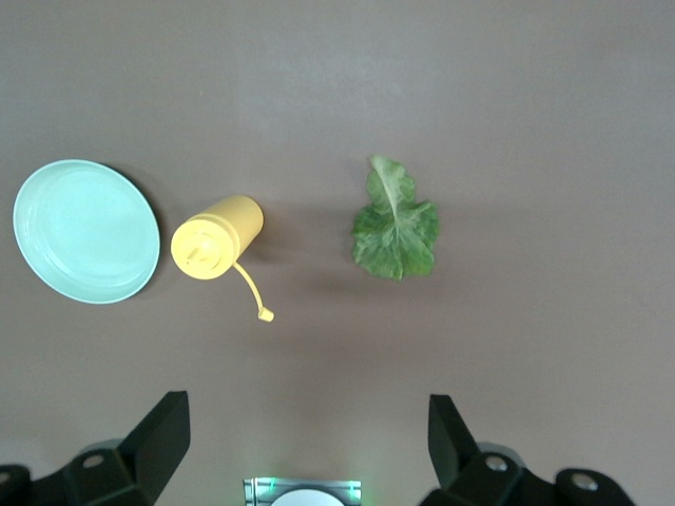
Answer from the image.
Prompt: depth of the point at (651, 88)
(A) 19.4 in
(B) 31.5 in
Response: (A)

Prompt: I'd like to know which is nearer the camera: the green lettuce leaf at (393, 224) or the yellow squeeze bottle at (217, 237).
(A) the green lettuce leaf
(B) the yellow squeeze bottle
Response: (B)

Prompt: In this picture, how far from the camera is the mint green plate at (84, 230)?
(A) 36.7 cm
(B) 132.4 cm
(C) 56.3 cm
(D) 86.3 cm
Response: (C)

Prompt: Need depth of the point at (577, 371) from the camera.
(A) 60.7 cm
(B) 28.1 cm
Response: (A)

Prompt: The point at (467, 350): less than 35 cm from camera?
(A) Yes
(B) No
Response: (B)

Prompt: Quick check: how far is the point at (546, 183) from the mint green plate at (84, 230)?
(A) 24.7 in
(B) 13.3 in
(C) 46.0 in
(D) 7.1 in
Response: (A)

